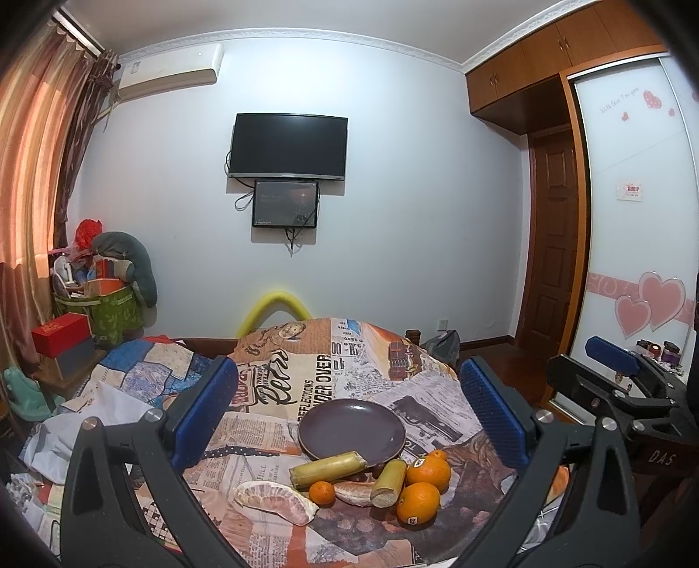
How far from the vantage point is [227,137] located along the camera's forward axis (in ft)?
4.714

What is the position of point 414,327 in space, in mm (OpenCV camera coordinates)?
(494, 351, 2017)

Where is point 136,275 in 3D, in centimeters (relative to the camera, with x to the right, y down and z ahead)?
(-135.9, -4.1, 130.9)

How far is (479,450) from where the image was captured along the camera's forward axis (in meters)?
0.395

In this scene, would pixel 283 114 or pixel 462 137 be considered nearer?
pixel 283 114

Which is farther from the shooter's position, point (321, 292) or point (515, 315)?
point (515, 315)

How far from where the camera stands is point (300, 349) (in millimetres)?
811

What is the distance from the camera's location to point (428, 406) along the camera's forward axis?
0.543m

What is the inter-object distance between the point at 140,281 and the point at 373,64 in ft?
7.375

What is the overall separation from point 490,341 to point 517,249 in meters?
0.896

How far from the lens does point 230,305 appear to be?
1643 millimetres

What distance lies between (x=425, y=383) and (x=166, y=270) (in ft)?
5.526

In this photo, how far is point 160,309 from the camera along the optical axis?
59.76 inches

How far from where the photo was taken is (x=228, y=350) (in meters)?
1.045

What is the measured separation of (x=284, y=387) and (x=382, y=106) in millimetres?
1868

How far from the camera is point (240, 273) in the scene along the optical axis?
5.334ft

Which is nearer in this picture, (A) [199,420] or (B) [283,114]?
(A) [199,420]

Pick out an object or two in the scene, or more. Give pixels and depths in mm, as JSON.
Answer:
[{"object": "small tangerine", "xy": [322, 493], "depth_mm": 278}, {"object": "dark plate", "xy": [352, 428], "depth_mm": 460}, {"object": "cloth-covered table", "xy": [306, 385], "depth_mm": 656}, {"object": "peeled pomelo segment", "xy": [278, 503], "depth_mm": 257}]
